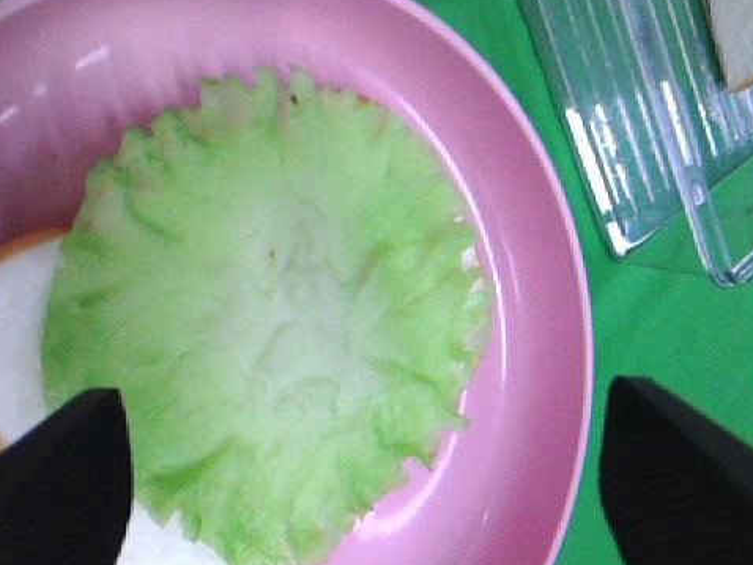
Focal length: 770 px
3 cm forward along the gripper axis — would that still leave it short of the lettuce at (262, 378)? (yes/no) yes
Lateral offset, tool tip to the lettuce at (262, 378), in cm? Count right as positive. -2.3
